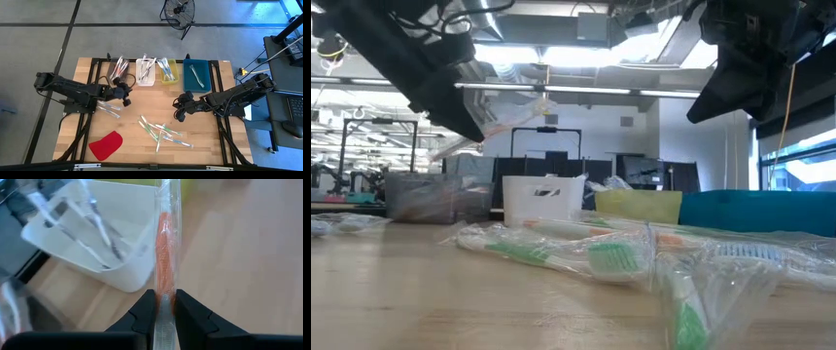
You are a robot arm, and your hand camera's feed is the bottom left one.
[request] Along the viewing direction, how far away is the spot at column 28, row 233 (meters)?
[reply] 0.262 m
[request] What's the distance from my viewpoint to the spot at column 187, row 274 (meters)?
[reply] 0.255 m
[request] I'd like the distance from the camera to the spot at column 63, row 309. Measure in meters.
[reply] 0.269 m
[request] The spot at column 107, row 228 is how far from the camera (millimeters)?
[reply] 280 mm
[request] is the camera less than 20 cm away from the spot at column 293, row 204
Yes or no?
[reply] no
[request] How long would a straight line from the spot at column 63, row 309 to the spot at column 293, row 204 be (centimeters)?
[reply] 39.5 cm
